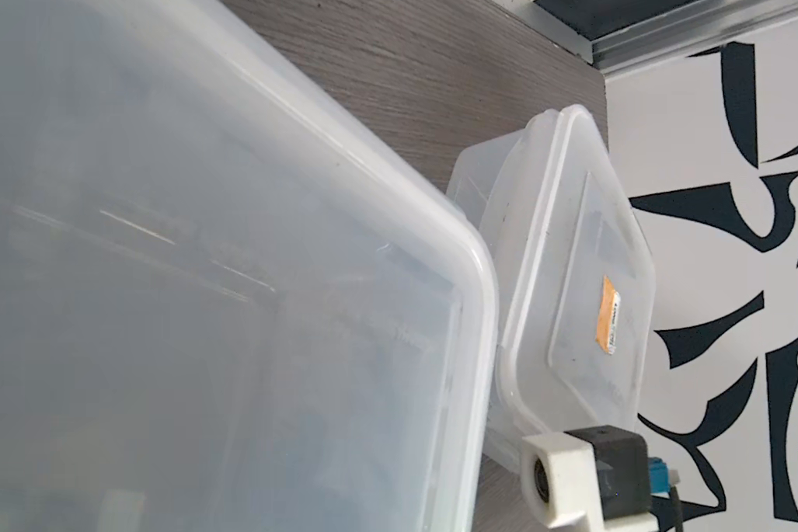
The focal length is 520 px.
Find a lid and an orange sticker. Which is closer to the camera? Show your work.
Lid: at (576, 275), depth ≈ 27.9 cm
Orange sticker: at (608, 317), depth ≈ 31.1 cm
Depths: 27.9 < 31.1
Closer to the camera: lid
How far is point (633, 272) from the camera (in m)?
0.344
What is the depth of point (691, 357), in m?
0.568
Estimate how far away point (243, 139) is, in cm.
10.0
